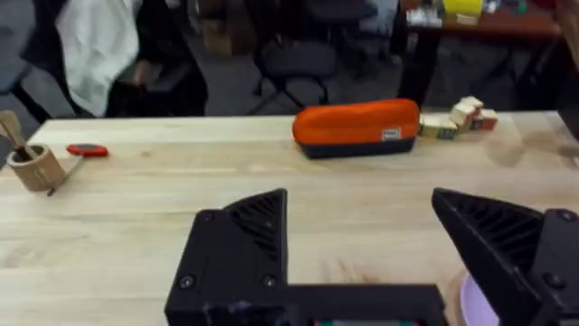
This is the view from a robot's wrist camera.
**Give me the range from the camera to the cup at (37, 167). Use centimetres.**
49.2

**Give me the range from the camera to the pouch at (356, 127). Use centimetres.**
58.3

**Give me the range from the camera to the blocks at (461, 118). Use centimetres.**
60.2

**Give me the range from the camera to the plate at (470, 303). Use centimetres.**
38.4

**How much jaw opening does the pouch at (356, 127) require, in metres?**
0.090

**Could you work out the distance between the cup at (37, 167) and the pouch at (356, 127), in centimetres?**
51.0

